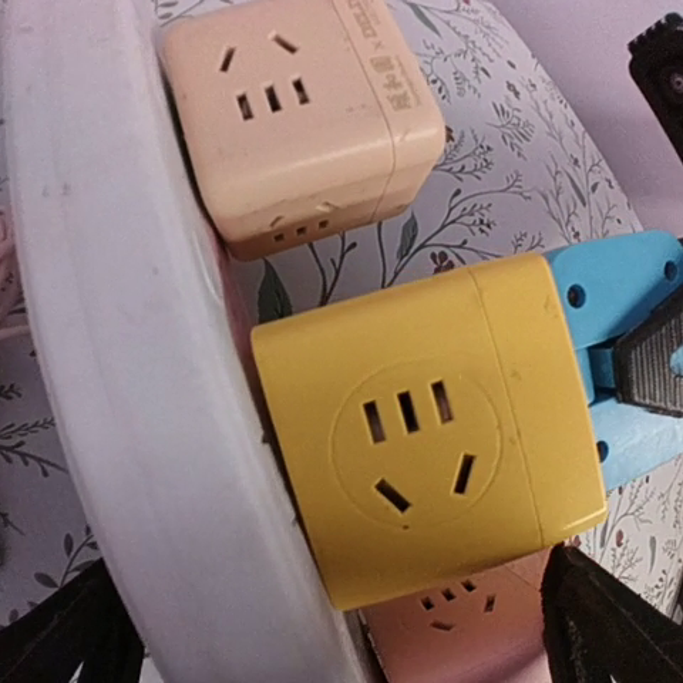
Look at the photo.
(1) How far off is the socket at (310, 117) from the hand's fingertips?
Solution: 9.6 centimeters
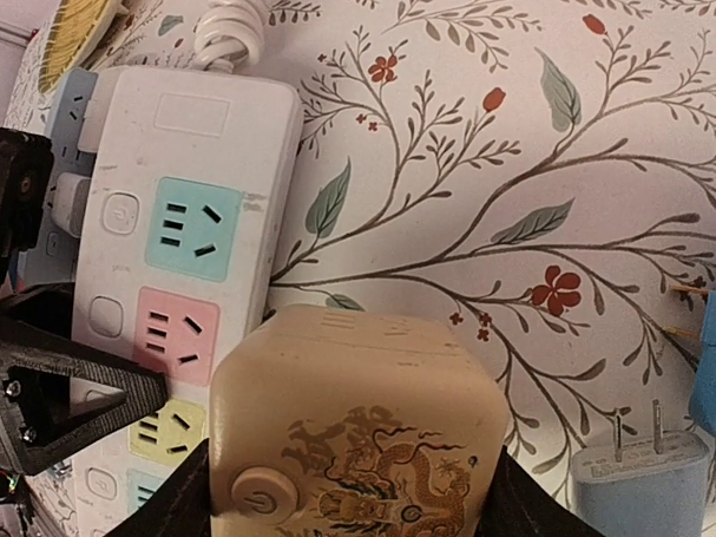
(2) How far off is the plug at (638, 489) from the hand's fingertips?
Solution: 8.0 centimeters
